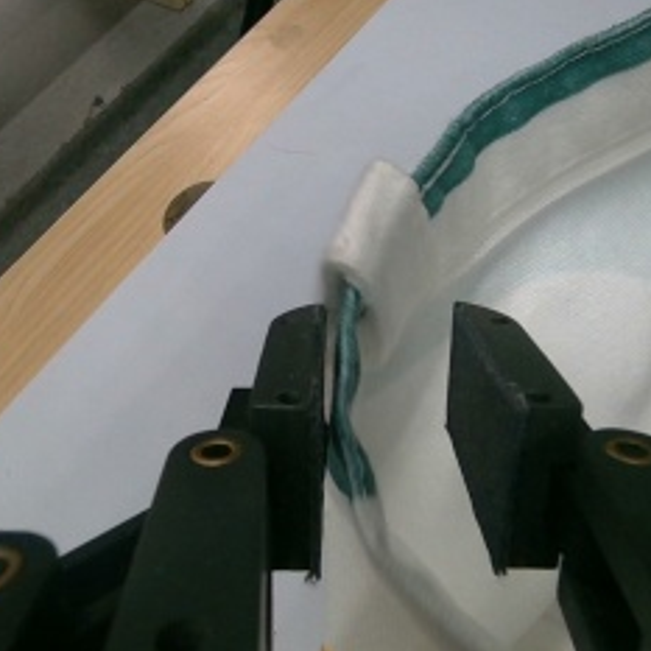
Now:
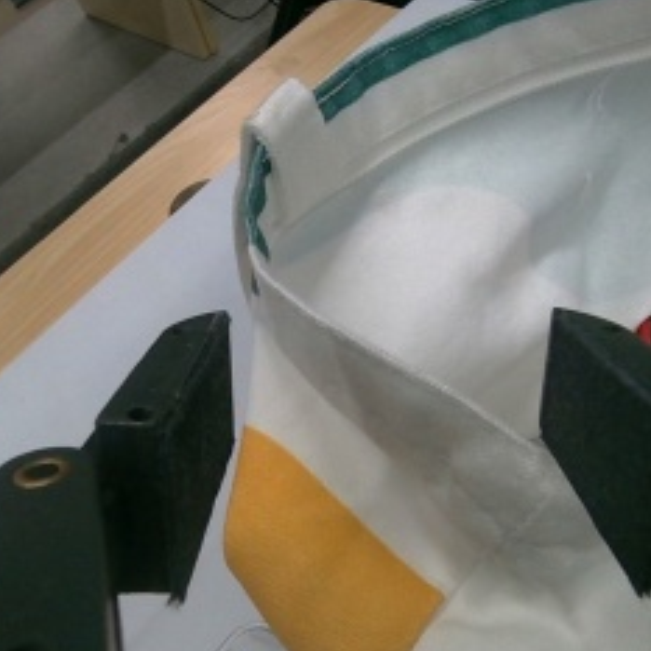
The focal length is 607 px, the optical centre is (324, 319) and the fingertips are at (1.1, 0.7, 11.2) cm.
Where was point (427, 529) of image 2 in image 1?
out of view
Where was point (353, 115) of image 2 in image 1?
[460, 196]
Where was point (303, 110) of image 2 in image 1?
[403, 214]
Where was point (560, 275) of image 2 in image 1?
out of view
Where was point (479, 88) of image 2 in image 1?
[624, 134]
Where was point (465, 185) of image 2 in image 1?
[599, 270]
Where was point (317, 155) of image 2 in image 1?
[415, 261]
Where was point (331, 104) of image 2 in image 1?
[436, 191]
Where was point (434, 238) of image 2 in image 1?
[566, 349]
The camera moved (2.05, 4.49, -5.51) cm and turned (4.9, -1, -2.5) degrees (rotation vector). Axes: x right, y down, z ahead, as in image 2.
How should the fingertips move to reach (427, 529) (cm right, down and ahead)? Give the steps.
Same point in image 1: out of view, so can't triangulate
Estimated depth ≈ 15.7 cm
Right of the camera = (x - centre x) × depth / focal length = (427 - 324) × 15.7 / 607 = 2.7 cm
Down from the camera = (y - centre y) × depth / focal length = (529 - 319) × 15.7 / 607 = 5.4 cm
From the fingertips = (right, down, depth) - fingertips = (2.7, 5.4, 15.7) - (1.1, 0.7, 11.2) = (1.6, 4.7, 4.5) cm
Between the fingers? no
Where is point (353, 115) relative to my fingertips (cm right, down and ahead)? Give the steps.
Same point in image 1: (460, 196)
Lens distortion: small
Corrected for the turn = (460, 196) rotated by (-4.9, 1, 2.5) degrees = (473, 255)
Parallax in y = 255 - 115 = 140 px
Pixels from centre = 255 - 319 = -64 px
Depth = (focal length × move down - pixels from centre × move ahead) / parallax = (607 × 4.49 - (-64) × (-5.51)) / 140 = (2725.43 - 352.64) / 140 = 2372.79 / 140 = 16.9 cm
Right of the camera = (x - centre x) × depth / focal length = (353 - 324) × 16.9 / 607 = 0.8 cm
Down from the camera = (y - centre y) × depth / focal length = (115 - 319) × 16.9 / 607 = -5.7 cm
From the fingertips = (right, down, depth) - fingertips = (0.8, -5.7, 16.9) - (1.1, 0.7, 11.2) = (-0.3, -6.4, 5.7) cm
Between the fingers? no
